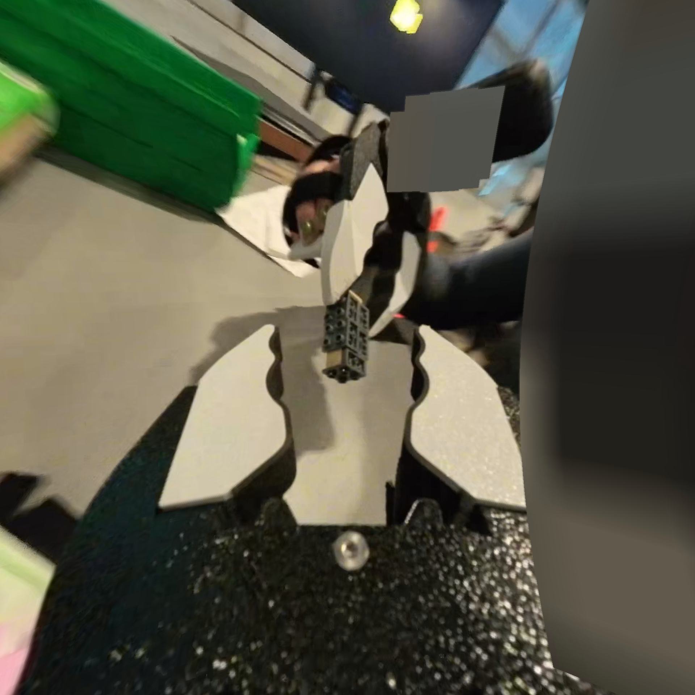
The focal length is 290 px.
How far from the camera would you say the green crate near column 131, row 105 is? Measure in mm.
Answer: About 315mm
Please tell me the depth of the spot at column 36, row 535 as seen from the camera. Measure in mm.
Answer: About 130mm
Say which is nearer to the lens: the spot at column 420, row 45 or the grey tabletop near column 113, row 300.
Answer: The grey tabletop near column 113, row 300
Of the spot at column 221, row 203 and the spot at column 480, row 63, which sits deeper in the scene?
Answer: The spot at column 480, row 63
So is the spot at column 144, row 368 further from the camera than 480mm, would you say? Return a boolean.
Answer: False
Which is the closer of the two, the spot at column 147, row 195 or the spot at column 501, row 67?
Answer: The spot at column 147, row 195
